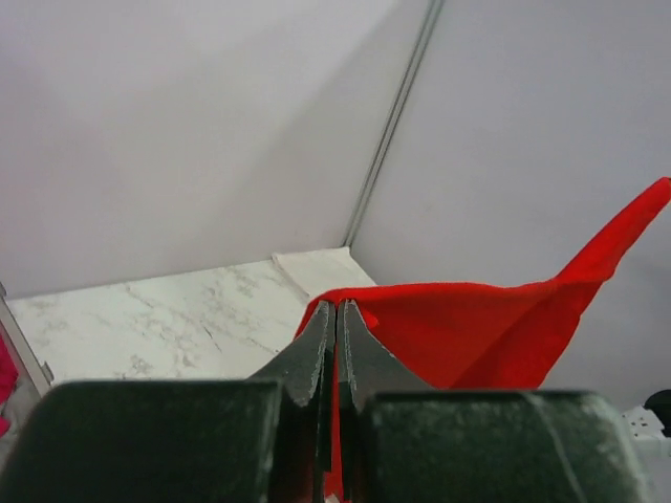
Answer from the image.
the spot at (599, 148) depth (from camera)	81.2 centimeters.
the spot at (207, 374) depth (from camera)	78.3 centimeters.
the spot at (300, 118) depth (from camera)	97.7 centimeters.
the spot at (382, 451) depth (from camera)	3.2 centimeters.
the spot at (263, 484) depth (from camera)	3.1 centimeters.
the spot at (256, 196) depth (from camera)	102.9 centimeters.
